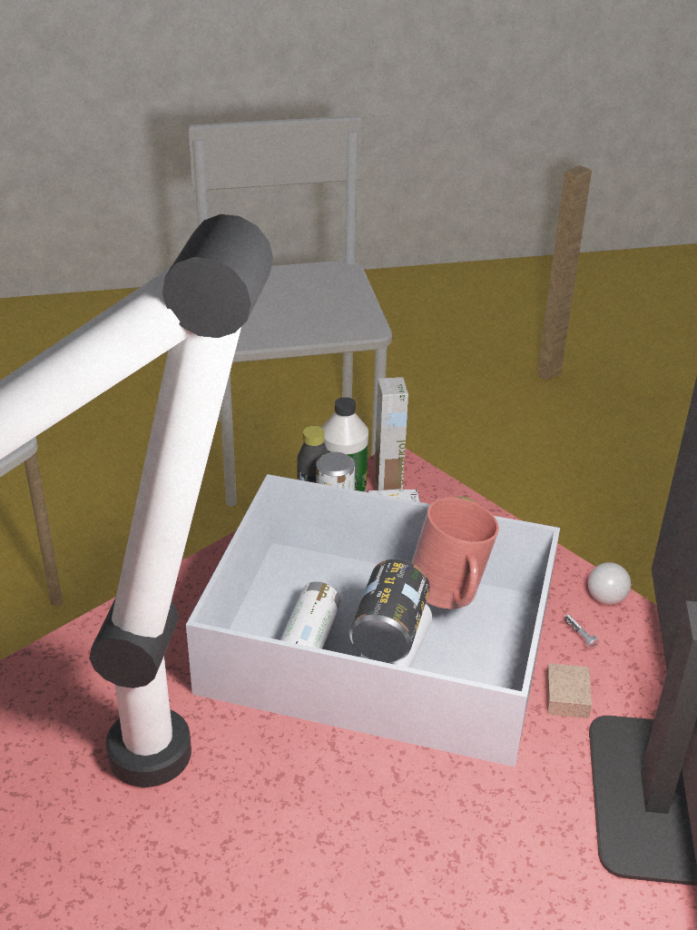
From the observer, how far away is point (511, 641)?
59.51 inches

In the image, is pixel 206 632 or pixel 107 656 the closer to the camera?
pixel 107 656

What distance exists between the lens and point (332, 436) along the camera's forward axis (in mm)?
1666

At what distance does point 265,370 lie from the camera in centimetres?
350.9

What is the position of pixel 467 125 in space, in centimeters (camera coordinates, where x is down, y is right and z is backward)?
(-110.3, 38.8, -379.3)

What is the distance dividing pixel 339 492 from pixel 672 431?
1.96 meters

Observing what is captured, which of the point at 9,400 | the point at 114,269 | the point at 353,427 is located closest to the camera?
the point at 9,400

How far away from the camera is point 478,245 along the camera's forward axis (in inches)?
160.14

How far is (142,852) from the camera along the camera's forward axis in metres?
1.25

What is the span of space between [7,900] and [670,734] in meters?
0.71

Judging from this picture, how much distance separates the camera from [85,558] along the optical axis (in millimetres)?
2822

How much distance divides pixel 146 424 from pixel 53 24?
1.19 m

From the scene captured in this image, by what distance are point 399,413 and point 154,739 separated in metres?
0.59

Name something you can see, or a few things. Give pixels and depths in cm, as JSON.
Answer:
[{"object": "can", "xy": [390, 610], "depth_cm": 133.6}, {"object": "bolt", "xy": [588, 638], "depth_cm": 149.8}]

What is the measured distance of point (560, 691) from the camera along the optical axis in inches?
55.70

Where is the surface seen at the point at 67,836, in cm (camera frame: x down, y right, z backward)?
(40.4, -30.6, -126.9)

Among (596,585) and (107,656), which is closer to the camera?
(107,656)

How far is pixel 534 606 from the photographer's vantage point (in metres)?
1.56
